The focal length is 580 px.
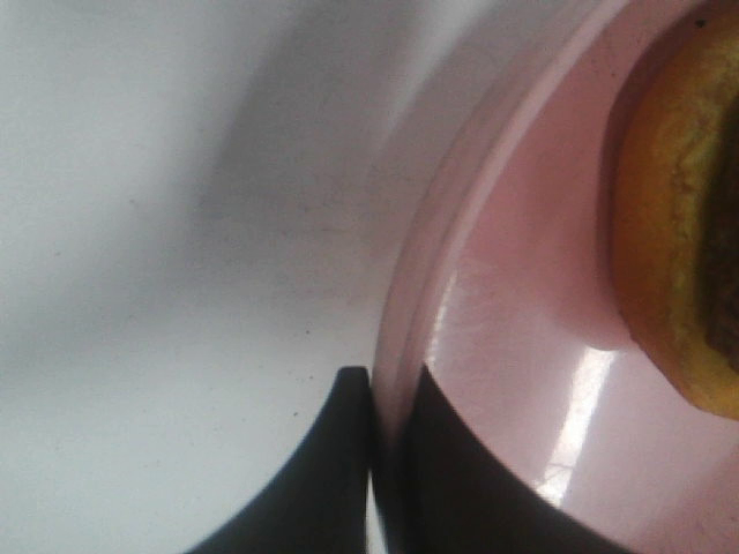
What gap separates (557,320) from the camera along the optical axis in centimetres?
13.2

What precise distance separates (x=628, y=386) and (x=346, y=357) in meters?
0.073

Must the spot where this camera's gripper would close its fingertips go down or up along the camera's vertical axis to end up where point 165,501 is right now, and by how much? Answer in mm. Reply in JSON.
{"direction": "down", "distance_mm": 35}

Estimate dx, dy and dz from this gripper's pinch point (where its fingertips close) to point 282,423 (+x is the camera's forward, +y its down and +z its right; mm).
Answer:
(42, 16, -25)

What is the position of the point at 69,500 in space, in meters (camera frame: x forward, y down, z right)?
(0.146, 0.061, -0.075)

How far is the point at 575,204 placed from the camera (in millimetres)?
126

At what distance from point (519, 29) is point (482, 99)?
1.8 centimetres

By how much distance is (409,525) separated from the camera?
8.5 cm

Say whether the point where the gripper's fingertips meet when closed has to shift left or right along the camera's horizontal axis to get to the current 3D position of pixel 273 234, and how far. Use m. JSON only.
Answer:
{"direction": "left", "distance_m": 0.023}

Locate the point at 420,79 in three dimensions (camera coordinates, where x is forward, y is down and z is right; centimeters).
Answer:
(13.7, -4.2, 1.2)

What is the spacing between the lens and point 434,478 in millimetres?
78

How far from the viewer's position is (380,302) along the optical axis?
16.0 cm

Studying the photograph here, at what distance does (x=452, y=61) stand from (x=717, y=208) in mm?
66

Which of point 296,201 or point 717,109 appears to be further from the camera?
point 296,201

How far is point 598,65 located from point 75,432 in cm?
14.3

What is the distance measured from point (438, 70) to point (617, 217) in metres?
0.053

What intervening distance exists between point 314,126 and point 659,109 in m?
0.073

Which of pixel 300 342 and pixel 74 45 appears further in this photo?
pixel 300 342

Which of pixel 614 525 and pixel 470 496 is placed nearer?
pixel 470 496

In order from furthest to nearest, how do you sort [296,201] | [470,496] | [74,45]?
1. [296,201]
2. [74,45]
3. [470,496]

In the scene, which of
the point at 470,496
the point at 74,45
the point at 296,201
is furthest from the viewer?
the point at 296,201

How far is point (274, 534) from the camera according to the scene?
60 mm

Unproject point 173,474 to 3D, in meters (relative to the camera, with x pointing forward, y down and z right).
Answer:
(0.155, 0.058, -0.052)

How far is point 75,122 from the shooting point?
11.1cm

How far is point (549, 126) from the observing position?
4.69 inches

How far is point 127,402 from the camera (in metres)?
0.140

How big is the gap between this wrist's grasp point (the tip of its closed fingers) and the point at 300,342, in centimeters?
3.9
